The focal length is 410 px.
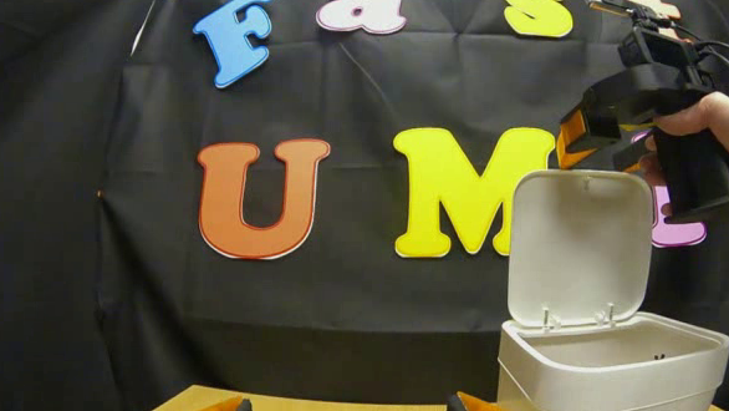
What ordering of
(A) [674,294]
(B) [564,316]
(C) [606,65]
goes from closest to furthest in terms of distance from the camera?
(B) [564,316]
(A) [674,294]
(C) [606,65]

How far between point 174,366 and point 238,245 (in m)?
0.382

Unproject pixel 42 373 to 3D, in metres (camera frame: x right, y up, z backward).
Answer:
(-0.711, -0.396, -0.582)

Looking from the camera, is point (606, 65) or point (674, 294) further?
point (606, 65)

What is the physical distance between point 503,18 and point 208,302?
1080 millimetres

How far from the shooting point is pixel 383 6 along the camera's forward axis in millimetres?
956

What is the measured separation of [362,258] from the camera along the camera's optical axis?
2.709 feet

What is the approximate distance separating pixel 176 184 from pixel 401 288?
1.962 ft

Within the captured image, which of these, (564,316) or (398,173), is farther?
(398,173)

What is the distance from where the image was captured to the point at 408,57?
2.998ft

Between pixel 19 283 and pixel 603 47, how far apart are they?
1545 millimetres

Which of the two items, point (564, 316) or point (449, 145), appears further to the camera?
point (449, 145)

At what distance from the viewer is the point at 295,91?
945 mm

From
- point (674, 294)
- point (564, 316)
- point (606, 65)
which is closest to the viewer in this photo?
point (564, 316)

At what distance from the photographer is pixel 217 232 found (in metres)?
0.867

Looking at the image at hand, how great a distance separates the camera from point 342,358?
2.468 ft

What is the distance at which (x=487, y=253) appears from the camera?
81.8cm

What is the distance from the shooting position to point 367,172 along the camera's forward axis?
2.875 ft

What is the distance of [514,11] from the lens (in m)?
0.894

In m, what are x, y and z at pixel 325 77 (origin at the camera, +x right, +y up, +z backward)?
(-0.095, 0.362, -0.942)

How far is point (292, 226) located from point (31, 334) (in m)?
0.669

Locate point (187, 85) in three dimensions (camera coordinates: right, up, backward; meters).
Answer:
(-0.479, 0.383, -0.968)

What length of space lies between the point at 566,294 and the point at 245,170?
0.746m
